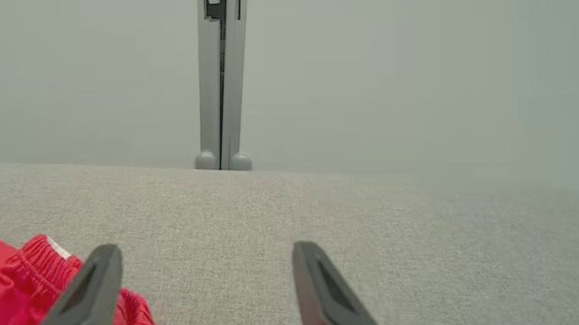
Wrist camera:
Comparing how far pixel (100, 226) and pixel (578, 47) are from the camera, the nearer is pixel (100, 226).
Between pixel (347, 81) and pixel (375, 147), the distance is 13.0 cm.
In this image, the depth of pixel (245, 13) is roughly 71.8 cm.
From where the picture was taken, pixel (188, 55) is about 73.9 cm away.
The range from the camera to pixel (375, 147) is 82.0 cm.
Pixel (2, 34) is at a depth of 69.1 cm.
